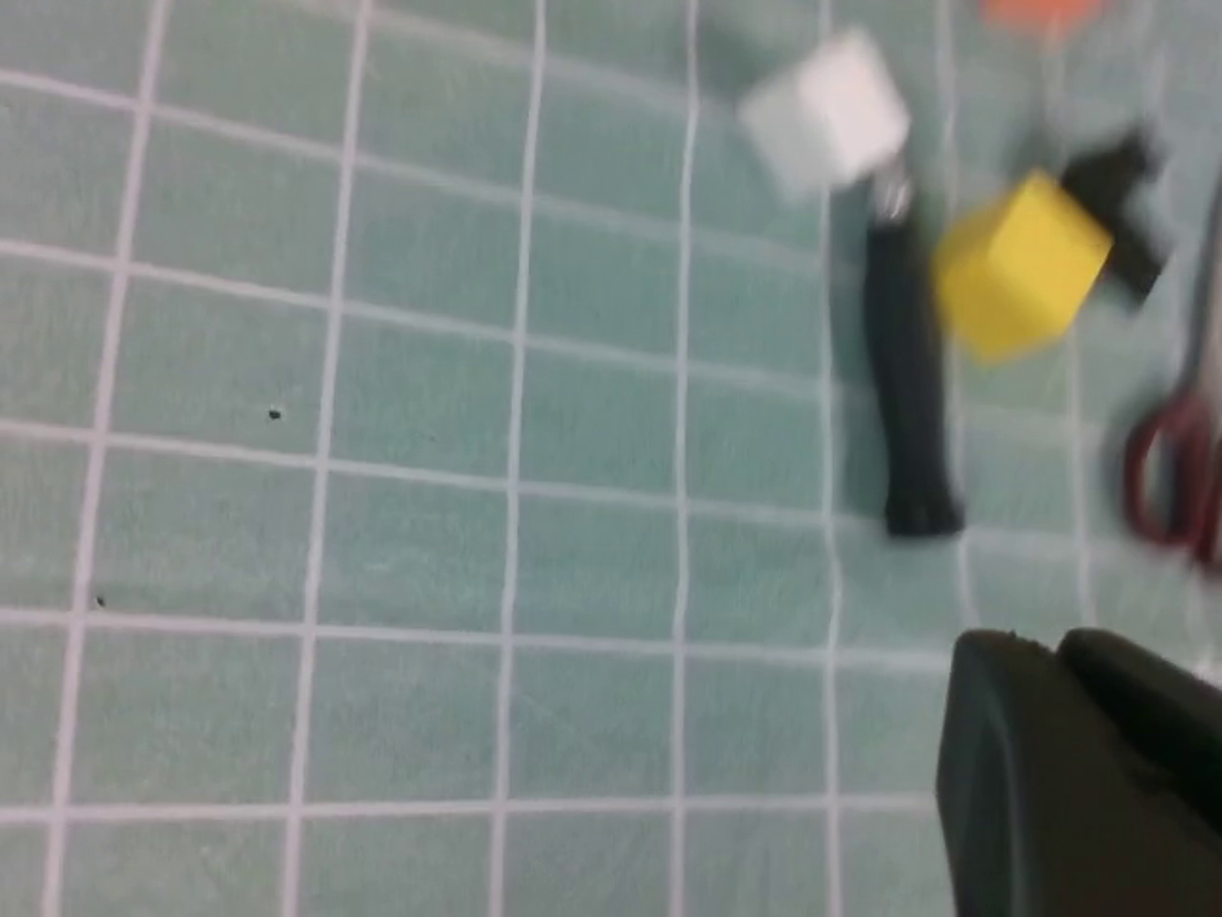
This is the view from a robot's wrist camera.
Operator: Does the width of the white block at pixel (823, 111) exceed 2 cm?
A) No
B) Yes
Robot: B) Yes
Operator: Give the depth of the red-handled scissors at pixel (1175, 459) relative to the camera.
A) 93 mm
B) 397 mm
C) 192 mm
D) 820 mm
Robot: B) 397 mm
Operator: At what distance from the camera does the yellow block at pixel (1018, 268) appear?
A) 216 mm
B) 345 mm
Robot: B) 345 mm
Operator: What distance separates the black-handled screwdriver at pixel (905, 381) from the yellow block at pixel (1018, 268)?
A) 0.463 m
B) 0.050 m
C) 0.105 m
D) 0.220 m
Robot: B) 0.050 m
